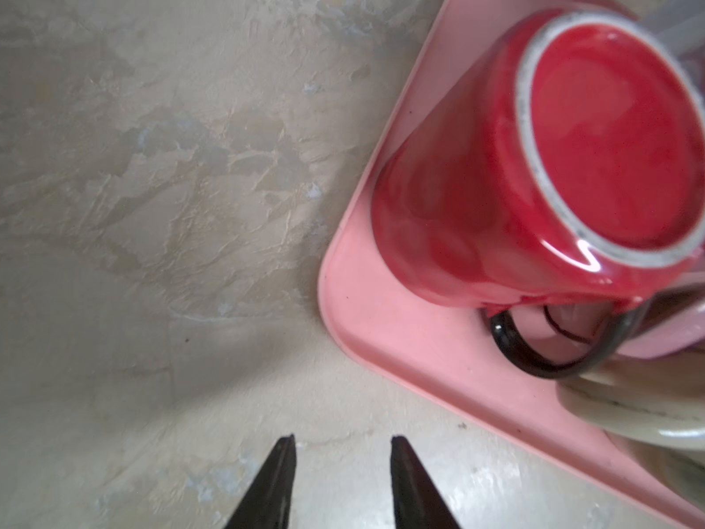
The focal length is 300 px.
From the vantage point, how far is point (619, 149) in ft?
0.292

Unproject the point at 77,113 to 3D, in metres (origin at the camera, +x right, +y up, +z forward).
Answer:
(-0.125, 0.065, 0.129)

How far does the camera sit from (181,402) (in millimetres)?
127

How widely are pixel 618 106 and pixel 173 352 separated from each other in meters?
0.181

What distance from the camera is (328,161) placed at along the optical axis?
0.507 ft

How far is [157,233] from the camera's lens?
0.431 feet

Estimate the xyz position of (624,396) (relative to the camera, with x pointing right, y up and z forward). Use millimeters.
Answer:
(106, -48, 120)

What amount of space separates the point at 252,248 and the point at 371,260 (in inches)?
2.34

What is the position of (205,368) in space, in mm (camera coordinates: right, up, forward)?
(-65, -43, 130)

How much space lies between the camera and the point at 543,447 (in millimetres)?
164

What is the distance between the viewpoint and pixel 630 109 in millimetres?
90

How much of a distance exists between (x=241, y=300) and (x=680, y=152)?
6.37 inches

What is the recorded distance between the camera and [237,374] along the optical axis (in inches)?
5.24

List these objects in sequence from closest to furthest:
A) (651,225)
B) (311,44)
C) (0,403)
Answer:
(651,225)
(0,403)
(311,44)

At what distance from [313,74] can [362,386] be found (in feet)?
0.509

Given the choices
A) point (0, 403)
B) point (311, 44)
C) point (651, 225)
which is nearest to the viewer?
point (651, 225)

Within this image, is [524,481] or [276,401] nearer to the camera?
[276,401]

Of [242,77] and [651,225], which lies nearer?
[651,225]

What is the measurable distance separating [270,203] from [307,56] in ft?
0.265

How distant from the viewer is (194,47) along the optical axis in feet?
0.474

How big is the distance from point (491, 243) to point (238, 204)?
11.2cm

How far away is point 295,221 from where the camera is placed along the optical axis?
0.482 ft

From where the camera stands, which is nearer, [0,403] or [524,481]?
[0,403]
